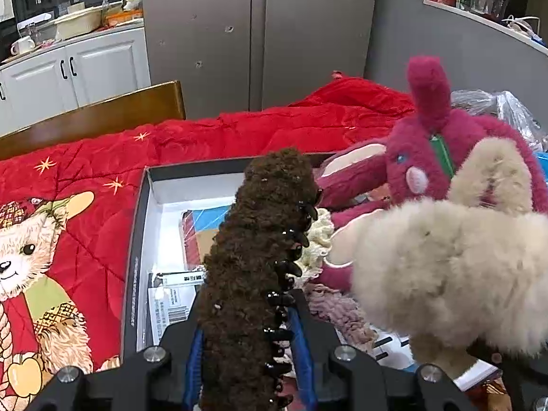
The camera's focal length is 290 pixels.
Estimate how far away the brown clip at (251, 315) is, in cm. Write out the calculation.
Actual size ≈ 3.1 cm
Edges: (196, 309), (286, 319)
Apparent size = sqrt((286 - 196)^2 + (319 - 309)^2) = 91 px
Distance from the camera = focal length * actual size / apparent size = 290 * 3.1 / 91 = 9.9 cm
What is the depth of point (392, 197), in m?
0.178
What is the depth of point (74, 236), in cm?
22.2
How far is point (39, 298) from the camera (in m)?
0.176
